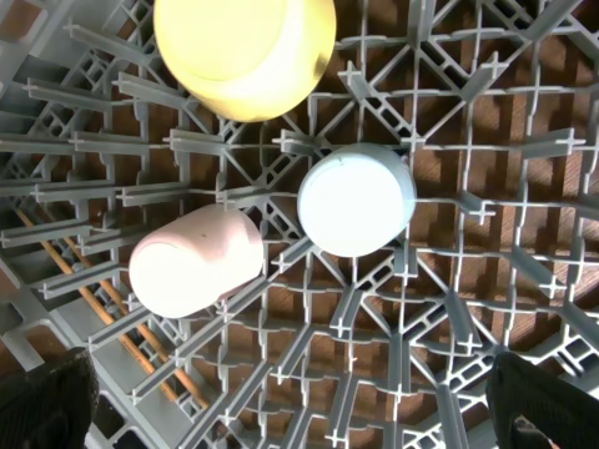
Q: distance between pixel (x=235, y=172) and pixel (x=174, y=412)?
(a) 22.6 cm
(b) 80.8 cm
(c) 42.8 cm
(d) 12.0 cm
=> a
How far would I have to move to get from pixel (x=383, y=66) to pixel (x=553, y=299) in a straight line?
(a) 178.6 cm
(b) 20.8 cm
(c) 87.2 cm
(d) 42.6 cm
=> b
Is pixel (x=553, y=299) farther from the camera than pixel (x=174, y=412), or is it the other way around?
(a) pixel (x=174, y=412)
(b) pixel (x=553, y=299)
=> a
Distance of pixel (x=423, y=80) relative to pixel (x=389, y=117)?
(a) 1.8 cm
(b) 3.4 cm
=> b
